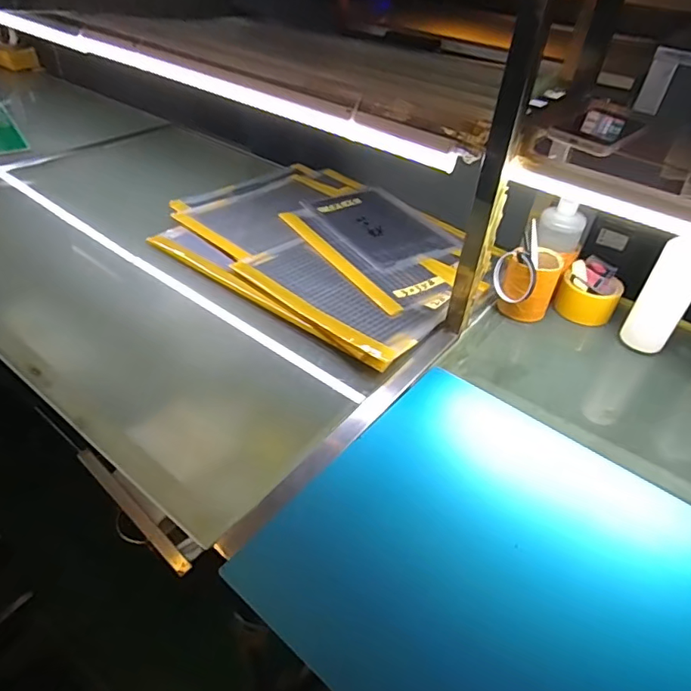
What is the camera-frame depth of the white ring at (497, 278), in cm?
82.7
